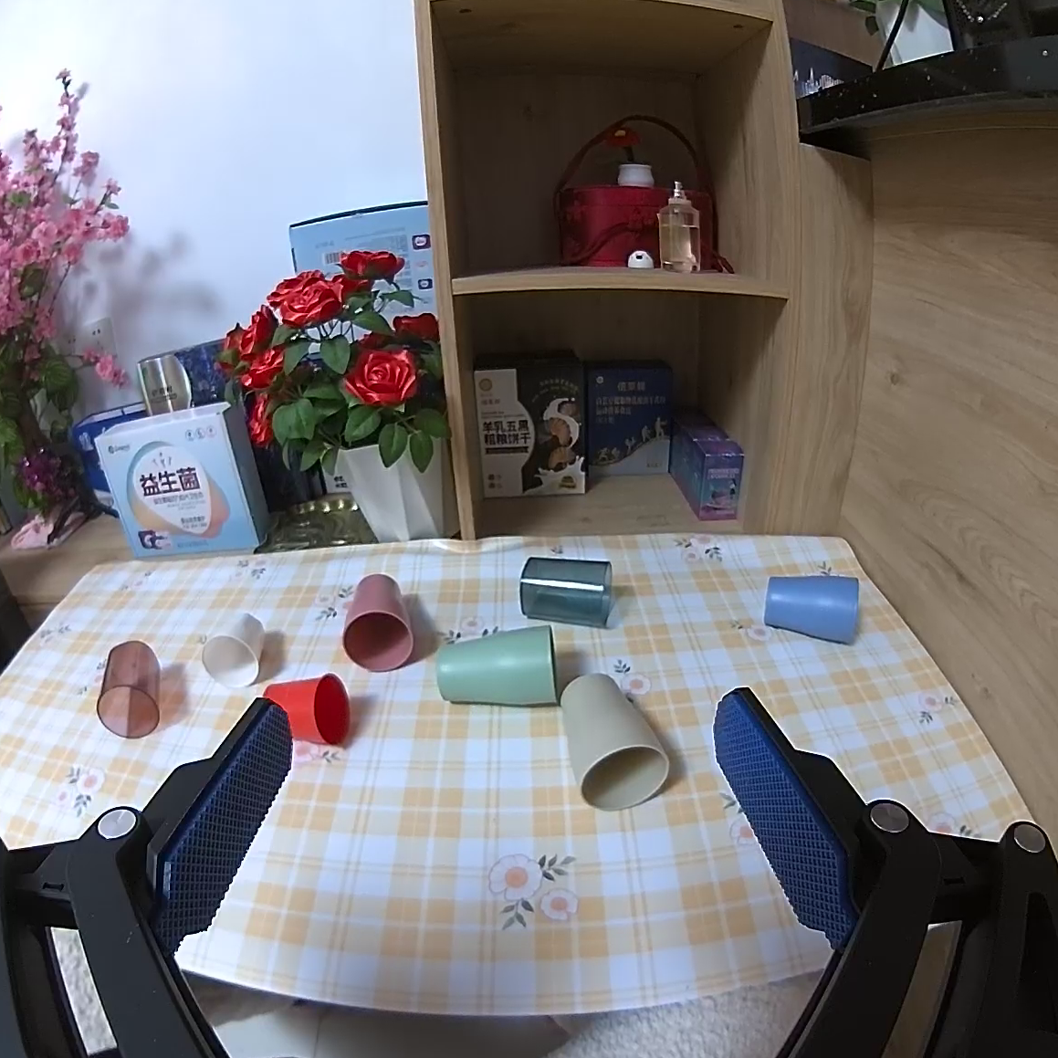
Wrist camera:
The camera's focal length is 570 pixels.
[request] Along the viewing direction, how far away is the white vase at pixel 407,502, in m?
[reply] Approximately 0.747 metres.
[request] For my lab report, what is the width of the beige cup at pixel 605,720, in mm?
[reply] 64 millimetres, roughly.
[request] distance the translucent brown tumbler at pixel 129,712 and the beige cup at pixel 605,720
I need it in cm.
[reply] roughly 46.2 centimetres
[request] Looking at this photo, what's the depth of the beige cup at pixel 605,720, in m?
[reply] The depth is 0.417 metres.
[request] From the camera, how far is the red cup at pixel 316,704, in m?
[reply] It's about 0.466 metres away.
